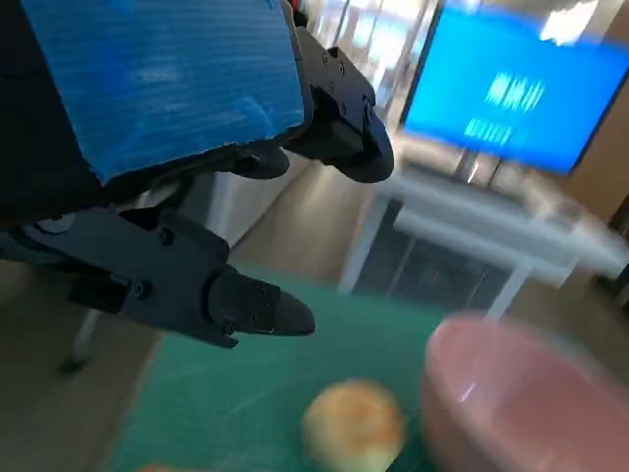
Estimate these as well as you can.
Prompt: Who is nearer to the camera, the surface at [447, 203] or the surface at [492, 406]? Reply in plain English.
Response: The surface at [492, 406], it seems.

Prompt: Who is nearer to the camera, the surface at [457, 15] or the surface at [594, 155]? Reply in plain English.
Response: The surface at [457, 15], it seems.

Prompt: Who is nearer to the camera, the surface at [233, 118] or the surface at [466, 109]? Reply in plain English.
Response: The surface at [233, 118], it seems.

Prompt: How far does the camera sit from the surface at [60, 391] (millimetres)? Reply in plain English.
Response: It's roughly 1066 mm from the lens.

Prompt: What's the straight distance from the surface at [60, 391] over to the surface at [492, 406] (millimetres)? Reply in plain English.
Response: They're about 1146 mm apart.

